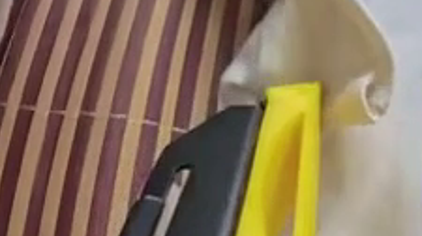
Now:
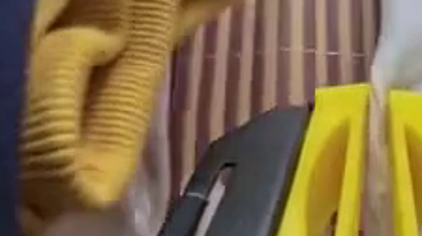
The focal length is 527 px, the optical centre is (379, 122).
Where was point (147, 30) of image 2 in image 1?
out of view
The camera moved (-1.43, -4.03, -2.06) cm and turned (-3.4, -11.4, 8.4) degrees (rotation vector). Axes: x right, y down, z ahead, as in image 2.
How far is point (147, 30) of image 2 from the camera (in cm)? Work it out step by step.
In image 1: out of view, so can't triangulate
Depth ≈ 12.0 cm
